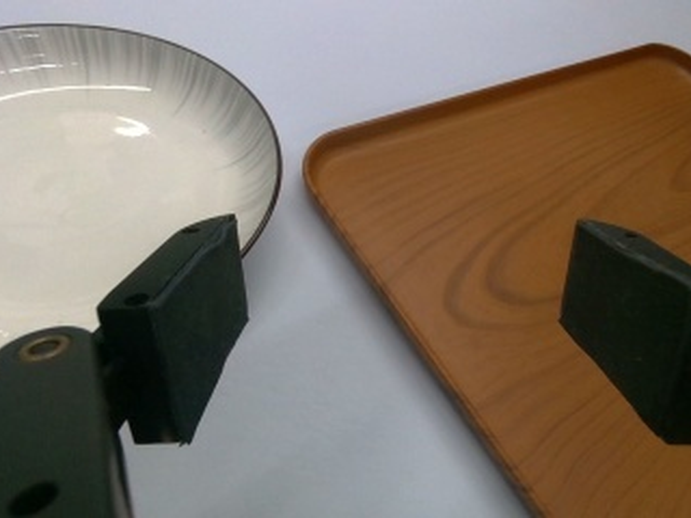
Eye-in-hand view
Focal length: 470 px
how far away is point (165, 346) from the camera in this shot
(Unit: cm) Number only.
7.5
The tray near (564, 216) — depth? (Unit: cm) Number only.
26.4
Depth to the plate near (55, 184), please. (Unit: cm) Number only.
21.9
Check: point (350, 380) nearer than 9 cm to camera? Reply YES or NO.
NO.
